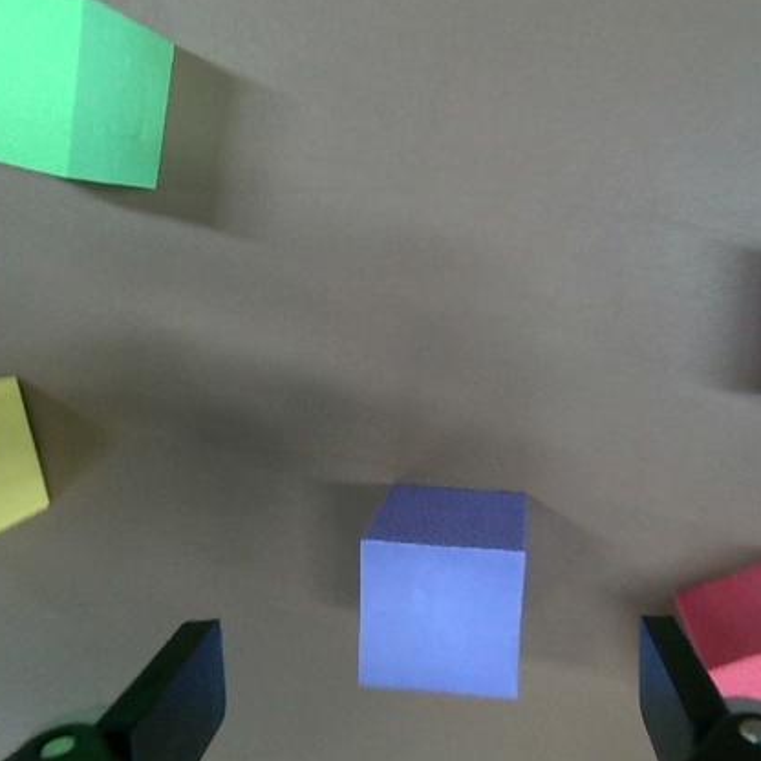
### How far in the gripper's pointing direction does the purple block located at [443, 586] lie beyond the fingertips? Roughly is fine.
About 9 centimeters along the axis.

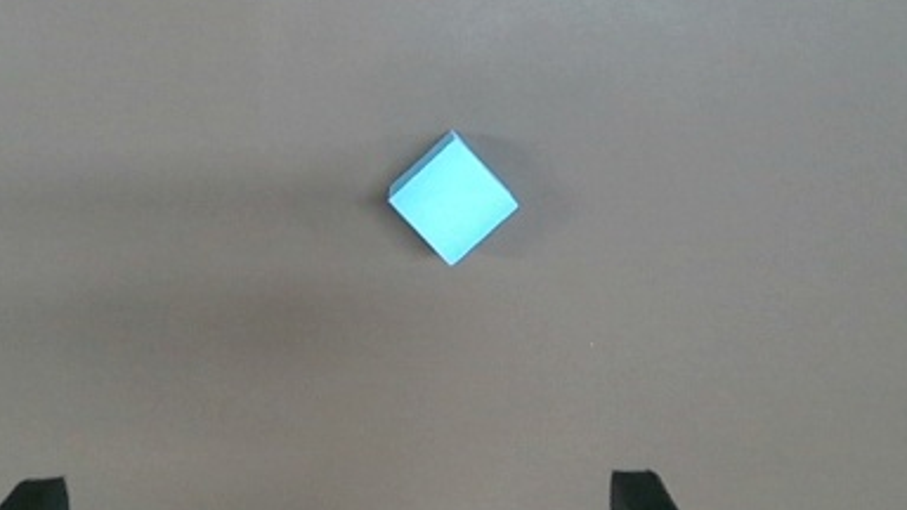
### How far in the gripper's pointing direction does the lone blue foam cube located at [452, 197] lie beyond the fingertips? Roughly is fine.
About 43 centimeters along the axis.

